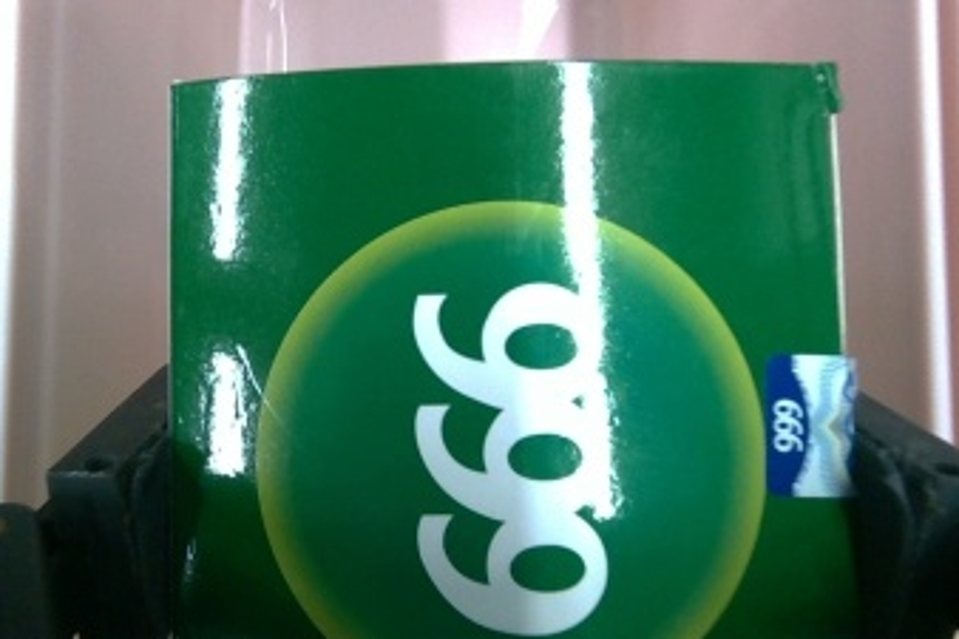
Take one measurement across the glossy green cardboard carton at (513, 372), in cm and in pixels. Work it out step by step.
Real size ≈ 7.4 cm
Endpoints: (173, 378), (840, 368)
Size in the image = √((840 − 173)² + (378 − 368)²) = 667 px
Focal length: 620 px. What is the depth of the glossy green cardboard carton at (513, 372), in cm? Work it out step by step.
Depth = focal length × real size ÷ size in the image = 620 × 7.4 ÷ 667 = 6.9 cm
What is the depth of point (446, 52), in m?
0.245
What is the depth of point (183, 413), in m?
0.069
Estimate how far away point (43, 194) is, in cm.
10.1
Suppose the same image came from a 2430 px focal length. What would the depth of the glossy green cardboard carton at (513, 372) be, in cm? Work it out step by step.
Depth = focal length × real size ÷ size in the image = 2430 × 7.4 ÷ 667 = 27.0 cm
